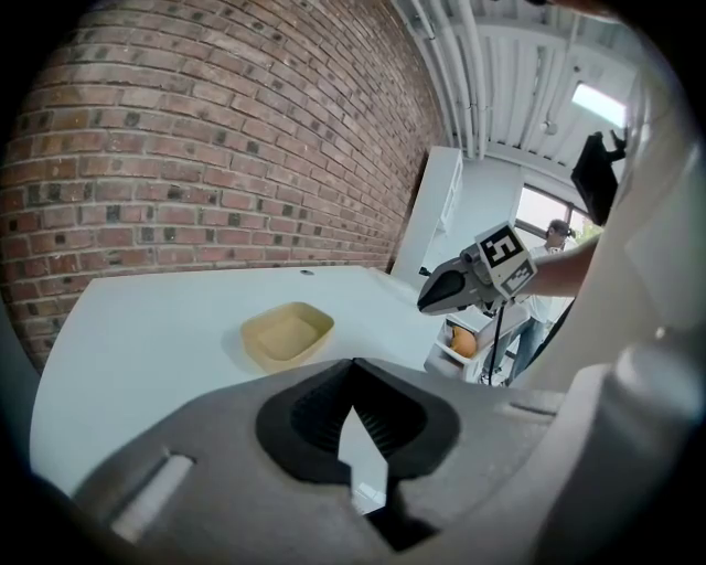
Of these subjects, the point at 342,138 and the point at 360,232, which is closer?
the point at 342,138

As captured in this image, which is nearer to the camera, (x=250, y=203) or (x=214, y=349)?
(x=214, y=349)

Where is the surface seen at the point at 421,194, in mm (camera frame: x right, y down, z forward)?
(603, -747, 1316)

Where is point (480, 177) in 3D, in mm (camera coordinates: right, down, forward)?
(2029, -1639, 2032)

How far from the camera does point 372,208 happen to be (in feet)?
3.33

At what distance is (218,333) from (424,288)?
0.39 meters

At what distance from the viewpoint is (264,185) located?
477mm

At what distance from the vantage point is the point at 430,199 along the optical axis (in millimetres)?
1283

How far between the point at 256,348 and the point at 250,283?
0.32 metres

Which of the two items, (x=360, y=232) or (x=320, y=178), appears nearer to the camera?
(x=320, y=178)

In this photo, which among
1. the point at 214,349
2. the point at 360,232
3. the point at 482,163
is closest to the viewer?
the point at 214,349

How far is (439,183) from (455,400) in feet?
5.35

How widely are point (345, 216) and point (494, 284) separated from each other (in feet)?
2.60

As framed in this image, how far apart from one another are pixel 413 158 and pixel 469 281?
4.683ft

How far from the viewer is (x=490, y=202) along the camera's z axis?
2025 millimetres

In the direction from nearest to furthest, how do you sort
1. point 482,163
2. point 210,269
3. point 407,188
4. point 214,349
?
point 214,349 → point 210,269 → point 407,188 → point 482,163

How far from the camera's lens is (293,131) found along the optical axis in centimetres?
45.2

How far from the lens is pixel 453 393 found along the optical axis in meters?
0.05

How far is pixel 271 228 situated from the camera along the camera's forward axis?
572 mm

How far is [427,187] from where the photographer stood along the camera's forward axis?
1285 millimetres

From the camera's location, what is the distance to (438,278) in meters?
0.28

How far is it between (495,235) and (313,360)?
36.1cm

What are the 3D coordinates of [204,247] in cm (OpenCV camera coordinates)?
(-45.7, -9.7, 40.7)
